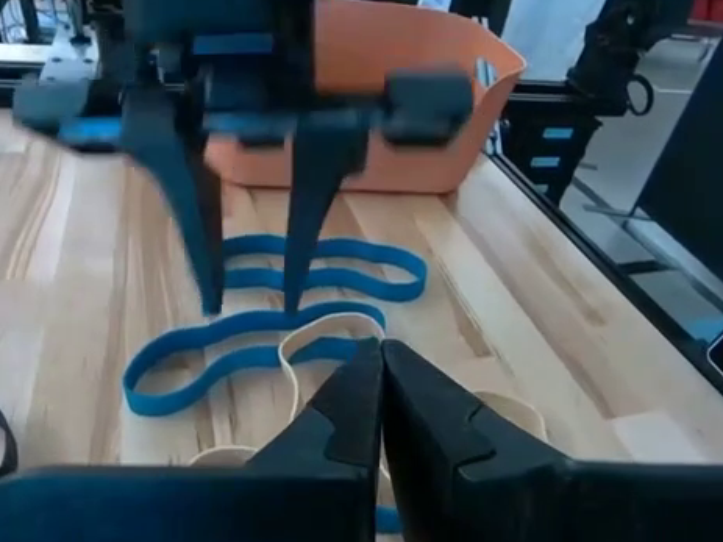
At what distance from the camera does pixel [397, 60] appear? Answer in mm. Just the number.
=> 541
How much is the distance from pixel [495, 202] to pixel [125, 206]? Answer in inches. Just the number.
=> 12.7
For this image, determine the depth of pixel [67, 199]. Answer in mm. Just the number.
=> 378
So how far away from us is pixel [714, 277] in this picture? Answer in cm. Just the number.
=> 187.9
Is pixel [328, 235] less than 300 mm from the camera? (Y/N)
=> N
